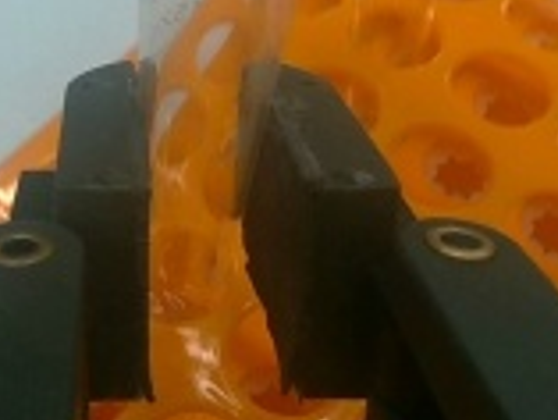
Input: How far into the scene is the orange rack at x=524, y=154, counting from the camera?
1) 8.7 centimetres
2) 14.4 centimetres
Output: 2
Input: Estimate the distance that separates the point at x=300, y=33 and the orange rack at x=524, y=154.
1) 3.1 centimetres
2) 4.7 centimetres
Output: 2
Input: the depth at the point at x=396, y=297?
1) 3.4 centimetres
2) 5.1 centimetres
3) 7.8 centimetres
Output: 3
